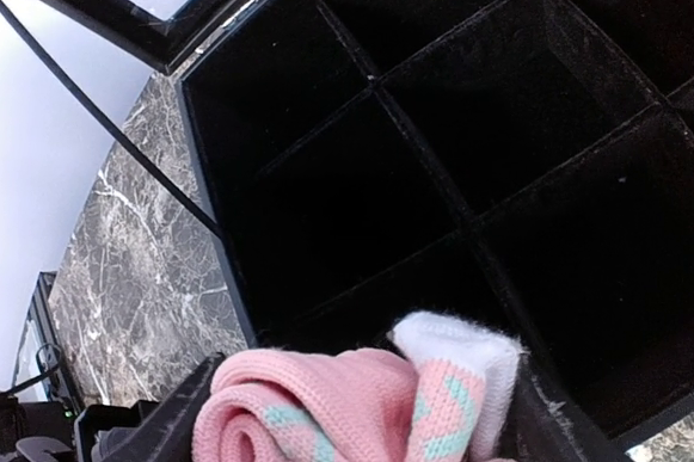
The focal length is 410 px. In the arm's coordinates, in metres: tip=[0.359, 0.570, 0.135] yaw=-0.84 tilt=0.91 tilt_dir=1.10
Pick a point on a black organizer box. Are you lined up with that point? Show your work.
Black organizer box: at (501, 139)
Going straight down, the gripper lands at: (371, 381)
Gap right in the picture ≈ 0.019 m
Gap up in the picture ≈ 0.101 m
Picture right, in the arm's axes = (cos(yaw), sin(yaw)) = (cos(-0.84), sin(-0.84)) = (0.667, -0.745)
Picture up, in the arm's axes = (-sin(yaw), cos(yaw)) = (0.745, 0.667)
Move = gap right · picture right + gap up · picture up = 0.019 · (0.667, -0.745) + 0.101 · (0.745, 0.667) = (0.088, 0.053) m
New position = tip + move = (0.359, 0.570) + (0.088, 0.053) = (0.447, 0.623) m
Length of the move = √(0.088² + 0.053²) = 0.103 m
Lined up (within 0.02 m)? 0.103 ≥ 0.02, so no
